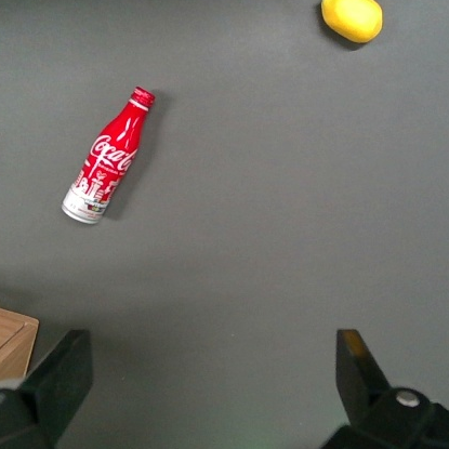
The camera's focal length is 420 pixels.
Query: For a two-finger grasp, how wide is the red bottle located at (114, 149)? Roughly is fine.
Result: 5 centimetres
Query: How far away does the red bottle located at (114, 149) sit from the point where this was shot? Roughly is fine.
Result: 53 centimetres
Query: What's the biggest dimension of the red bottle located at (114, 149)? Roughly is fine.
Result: 19 centimetres
